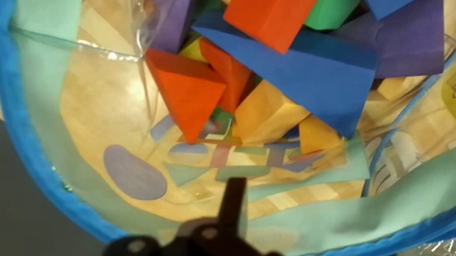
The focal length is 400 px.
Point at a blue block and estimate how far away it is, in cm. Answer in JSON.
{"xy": [306, 80], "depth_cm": 31.1}
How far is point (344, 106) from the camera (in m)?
0.317
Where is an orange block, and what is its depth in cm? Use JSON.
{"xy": [265, 113], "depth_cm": 35.3}
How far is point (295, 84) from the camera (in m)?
0.315
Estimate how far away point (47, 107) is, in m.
0.242
